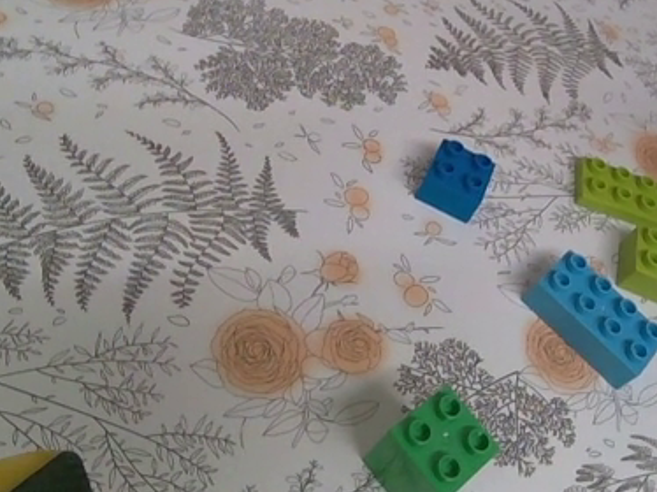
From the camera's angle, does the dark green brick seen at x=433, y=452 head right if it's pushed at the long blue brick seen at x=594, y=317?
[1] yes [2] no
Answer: 1
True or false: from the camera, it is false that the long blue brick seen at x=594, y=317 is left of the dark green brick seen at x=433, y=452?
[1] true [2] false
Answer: 1
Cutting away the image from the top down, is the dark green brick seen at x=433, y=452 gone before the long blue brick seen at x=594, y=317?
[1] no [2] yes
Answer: 1
